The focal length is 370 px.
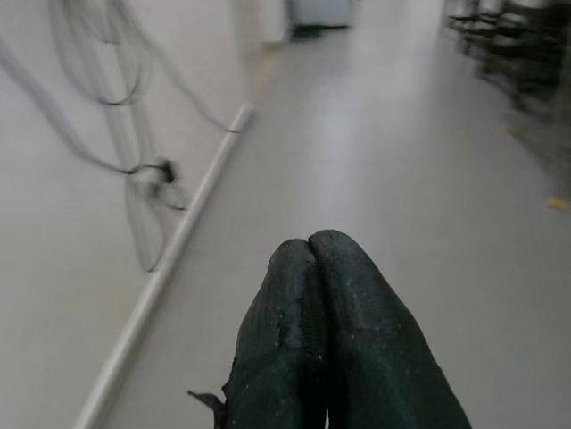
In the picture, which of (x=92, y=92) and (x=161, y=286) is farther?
(x=161, y=286)

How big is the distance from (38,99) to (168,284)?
58.1 centimetres

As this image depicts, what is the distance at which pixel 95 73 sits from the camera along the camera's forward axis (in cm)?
69.2

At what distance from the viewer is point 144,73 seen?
2.838ft

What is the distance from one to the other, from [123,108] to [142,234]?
0.299m

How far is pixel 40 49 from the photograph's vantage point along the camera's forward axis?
0.569 m

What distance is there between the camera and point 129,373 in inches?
32.90

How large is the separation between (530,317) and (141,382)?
0.921 meters

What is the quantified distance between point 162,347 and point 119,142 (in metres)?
0.489

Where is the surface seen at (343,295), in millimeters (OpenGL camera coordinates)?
(11, -16, -70)

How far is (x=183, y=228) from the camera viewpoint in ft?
3.613

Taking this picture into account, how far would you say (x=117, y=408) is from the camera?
2.572 ft

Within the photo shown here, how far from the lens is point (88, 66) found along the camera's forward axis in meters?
0.674

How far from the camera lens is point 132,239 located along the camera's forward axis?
853 mm

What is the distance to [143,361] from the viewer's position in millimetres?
856

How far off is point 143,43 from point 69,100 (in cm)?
30.6

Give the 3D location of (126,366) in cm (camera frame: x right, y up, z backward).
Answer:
(-37.2, -34.8, -82.9)

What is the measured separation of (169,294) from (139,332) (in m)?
0.140

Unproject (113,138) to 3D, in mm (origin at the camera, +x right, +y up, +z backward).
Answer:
(-368, 161, -763)
